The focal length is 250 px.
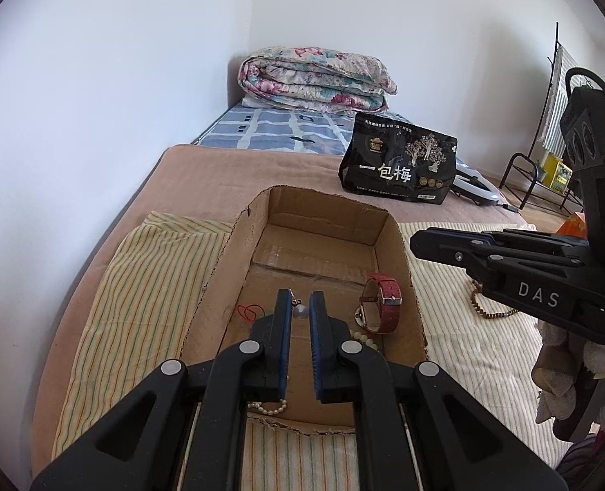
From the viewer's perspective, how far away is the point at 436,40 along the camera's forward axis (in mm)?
1094

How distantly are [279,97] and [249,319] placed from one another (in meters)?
1.053

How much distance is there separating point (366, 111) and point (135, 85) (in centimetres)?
105.1

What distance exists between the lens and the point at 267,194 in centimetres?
30.9

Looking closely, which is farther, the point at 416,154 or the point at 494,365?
the point at 416,154

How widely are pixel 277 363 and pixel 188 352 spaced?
11.0 cm

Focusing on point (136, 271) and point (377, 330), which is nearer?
point (377, 330)

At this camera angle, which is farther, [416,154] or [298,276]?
[416,154]

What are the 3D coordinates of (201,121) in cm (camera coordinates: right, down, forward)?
(-32.8, -39.9, 70.1)

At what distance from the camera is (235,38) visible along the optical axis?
2.732 ft

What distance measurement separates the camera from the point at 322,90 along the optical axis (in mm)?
994

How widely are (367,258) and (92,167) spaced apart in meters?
0.409

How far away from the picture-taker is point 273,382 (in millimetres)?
67

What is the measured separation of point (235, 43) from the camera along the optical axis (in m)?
0.867

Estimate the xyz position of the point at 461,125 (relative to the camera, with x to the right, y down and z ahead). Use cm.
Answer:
(125.4, -92.2, 152.0)

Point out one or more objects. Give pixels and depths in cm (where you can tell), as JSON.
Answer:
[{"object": "small earring", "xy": [298, 311]}, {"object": "cardboard box", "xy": [398, 242], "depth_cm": 27.1}, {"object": "striped cloth", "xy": [133, 286], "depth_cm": 23.5}, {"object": "red-strapped watch", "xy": [379, 307], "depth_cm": 22.0}]

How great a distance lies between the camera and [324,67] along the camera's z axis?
894 mm

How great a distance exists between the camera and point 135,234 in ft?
0.956
